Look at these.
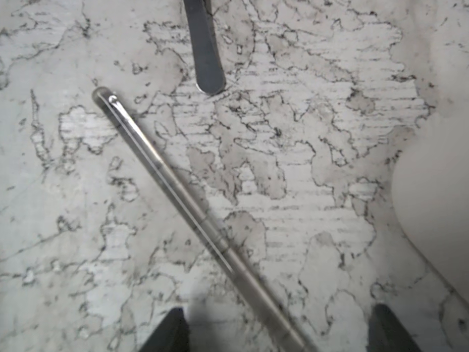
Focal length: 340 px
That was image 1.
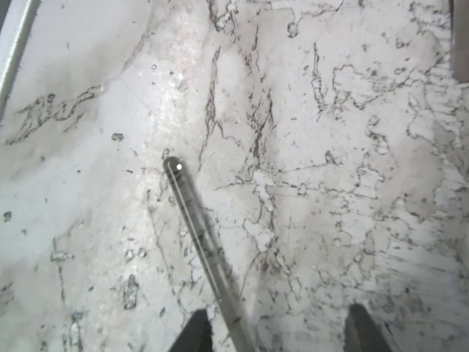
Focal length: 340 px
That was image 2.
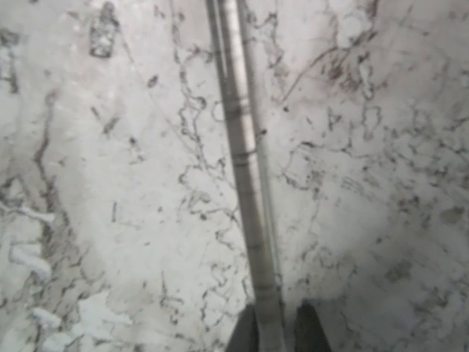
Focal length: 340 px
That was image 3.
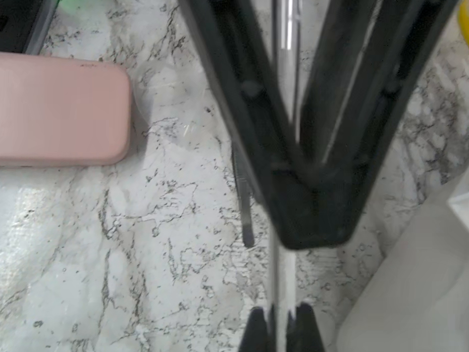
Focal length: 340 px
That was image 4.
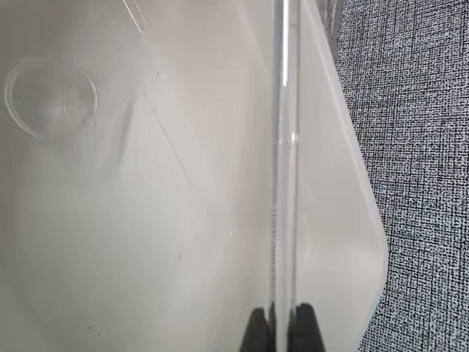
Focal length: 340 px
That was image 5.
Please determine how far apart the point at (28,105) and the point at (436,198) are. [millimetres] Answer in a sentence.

They're about 445 millimetres apart.

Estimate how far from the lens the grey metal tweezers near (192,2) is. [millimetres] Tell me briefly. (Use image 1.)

Looks like 125 millimetres.

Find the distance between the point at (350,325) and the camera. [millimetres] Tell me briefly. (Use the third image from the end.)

Depth: 98 millimetres.

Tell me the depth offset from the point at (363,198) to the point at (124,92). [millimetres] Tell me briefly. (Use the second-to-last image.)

Close to 185 millimetres.

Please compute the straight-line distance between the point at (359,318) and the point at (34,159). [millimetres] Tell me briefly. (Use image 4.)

Roughly 236 millimetres in a straight line.

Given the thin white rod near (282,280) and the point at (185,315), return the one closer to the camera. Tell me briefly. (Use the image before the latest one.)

the thin white rod near (282,280)

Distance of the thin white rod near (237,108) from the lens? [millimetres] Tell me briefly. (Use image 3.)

77 millimetres or so.

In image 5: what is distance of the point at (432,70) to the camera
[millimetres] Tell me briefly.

Looks like 439 millimetres.

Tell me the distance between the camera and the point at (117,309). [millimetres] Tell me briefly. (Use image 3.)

Looks like 106 millimetres.

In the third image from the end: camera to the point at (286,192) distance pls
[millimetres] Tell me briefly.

Around 84 millimetres.

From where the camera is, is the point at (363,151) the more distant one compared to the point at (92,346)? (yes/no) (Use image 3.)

No

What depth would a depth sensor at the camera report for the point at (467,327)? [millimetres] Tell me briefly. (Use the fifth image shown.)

Somewhere near 375 millimetres.

